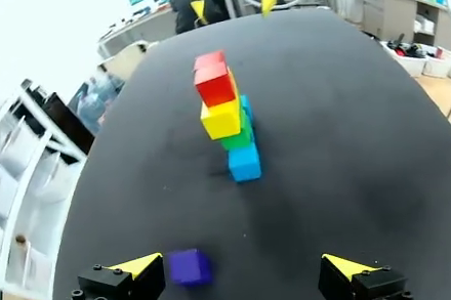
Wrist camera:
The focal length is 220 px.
Query: What gripper opening do I need for the blue cube near (243, 159)?
[A] 10.1 inches
[B] 5.0 inches
[C] 2.5 inches
[D] 1.2 inches
Result: [D] 1.2 inches
Query: How far is the yellow cube near (220, 120) located from the blue cube near (243, 159)?
[A] 3.2 inches
[B] 2.1 inches
Result: [B] 2.1 inches
